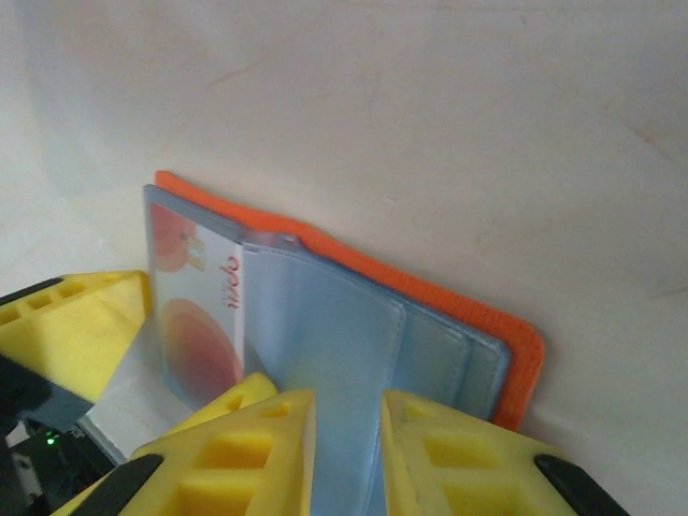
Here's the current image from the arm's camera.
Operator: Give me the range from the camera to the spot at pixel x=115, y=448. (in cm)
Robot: Close to 30 cm.
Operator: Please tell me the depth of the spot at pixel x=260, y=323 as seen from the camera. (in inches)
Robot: Around 5 in.
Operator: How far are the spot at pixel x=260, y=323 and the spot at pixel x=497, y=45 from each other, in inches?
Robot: I get 4 in.
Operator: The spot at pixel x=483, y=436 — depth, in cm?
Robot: I'd estimate 7 cm.
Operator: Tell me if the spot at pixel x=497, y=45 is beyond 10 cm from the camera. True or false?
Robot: False
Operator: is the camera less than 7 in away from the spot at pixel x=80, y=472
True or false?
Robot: False
